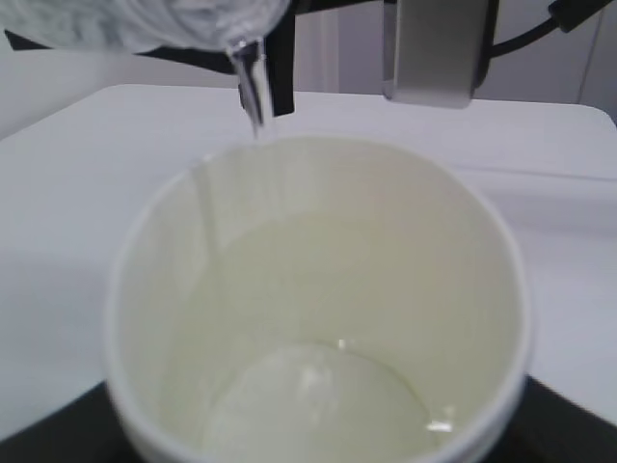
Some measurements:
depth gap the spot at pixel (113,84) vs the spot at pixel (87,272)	34.2 cm
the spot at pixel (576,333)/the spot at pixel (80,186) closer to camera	the spot at pixel (576,333)
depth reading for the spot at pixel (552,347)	22.7 cm
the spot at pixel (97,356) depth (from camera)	23.5 cm
